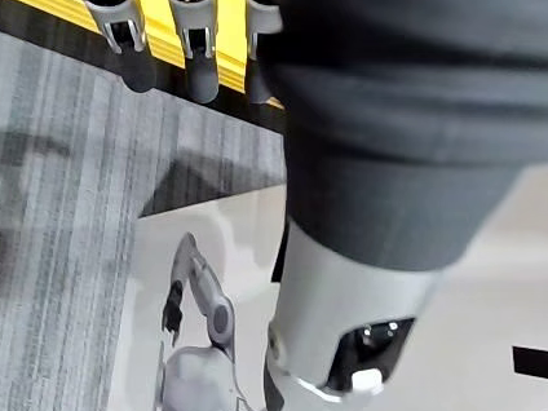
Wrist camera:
Operator: Compute the depth of point [356, 12] in camera coordinates. Report lengths in inches.
Robot: 1.9 inches
Operator: What is the depth value of point [118, 85]? Report lengths in inches.
Robot: 23.9 inches
Operator: Relative to the camera, is point [111, 362] nearer than point [292, 207]? Reply YES or NO.
Robot: NO
Operator: does point [480, 199] sit closer to the lens than point [356, 383] does
Reply YES or NO.
Robot: YES
Operator: What is the depth value of point [299, 186]? Report lengths in inches.
Robot: 2.8 inches
Operator: What's the 3D distance point [480, 199] to point [356, 383]? Report lengths in inches.
Robot: 2.1 inches
Operator: In the actual world, point [111, 362] is how far from point [292, 207]? Report lengths in inches.
Robot: 22.3 inches
